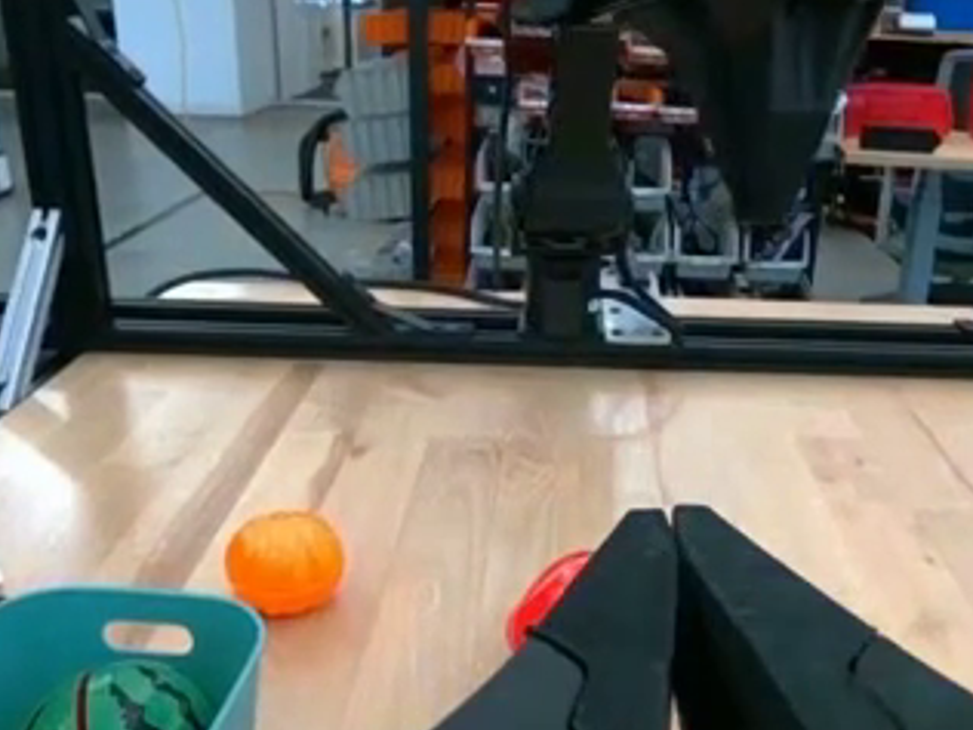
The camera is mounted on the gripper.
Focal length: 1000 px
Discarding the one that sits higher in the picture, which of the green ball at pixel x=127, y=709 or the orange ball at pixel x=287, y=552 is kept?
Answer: the green ball
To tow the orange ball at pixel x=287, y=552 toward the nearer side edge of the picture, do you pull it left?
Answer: yes
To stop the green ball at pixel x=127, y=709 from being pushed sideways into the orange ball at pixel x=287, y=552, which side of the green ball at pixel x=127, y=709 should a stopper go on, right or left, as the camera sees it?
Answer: right
